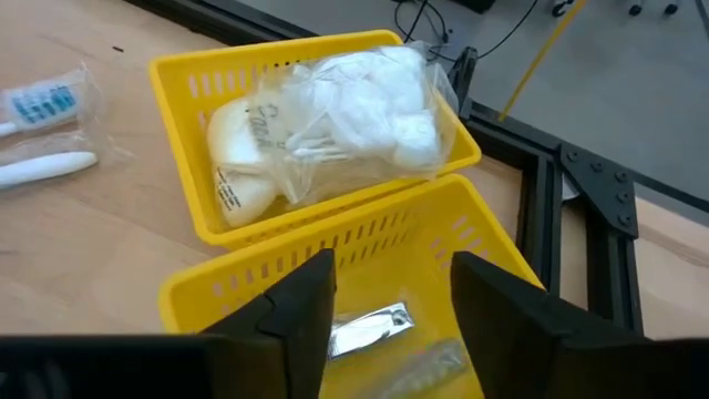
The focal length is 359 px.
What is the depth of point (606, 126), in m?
1.749
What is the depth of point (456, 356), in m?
0.188
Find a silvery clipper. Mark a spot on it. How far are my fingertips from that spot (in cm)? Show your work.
Where the fingertips would meet: pixel (391, 262), depth ≈ 10.9 cm
Silvery clipper: pixel (371, 331), depth ≈ 18.1 cm
Forward = object depth − fingertip depth = 18.1 − 10.9 = 7.2 cm
Right of the fingertips ≈ -0.3 cm
Down from the fingertips ≈ 4.7 cm
Distance = √(forward² + right² + down²) = √(7.2² + (-0.3)² + 4.7²) = 8.6 cm
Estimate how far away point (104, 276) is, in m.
0.180
